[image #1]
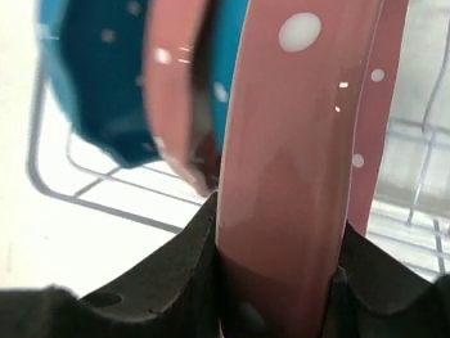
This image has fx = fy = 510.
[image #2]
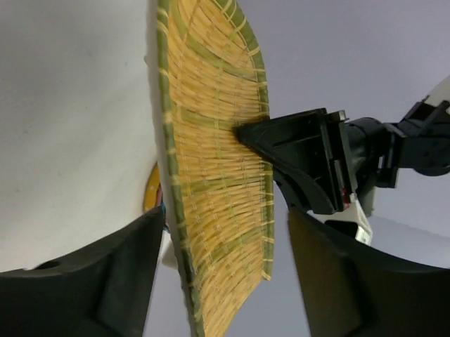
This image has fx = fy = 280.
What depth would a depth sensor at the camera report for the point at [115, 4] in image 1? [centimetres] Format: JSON {"answer_cm": 25.4}
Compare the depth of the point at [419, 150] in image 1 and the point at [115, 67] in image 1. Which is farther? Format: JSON {"answer": "point at [419, 150] in image 1"}
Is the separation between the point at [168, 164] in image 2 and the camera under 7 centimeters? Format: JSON {"answer": false}
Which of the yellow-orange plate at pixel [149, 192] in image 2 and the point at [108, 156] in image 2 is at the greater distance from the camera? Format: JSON {"answer": "yellow-orange plate at pixel [149, 192] in image 2"}
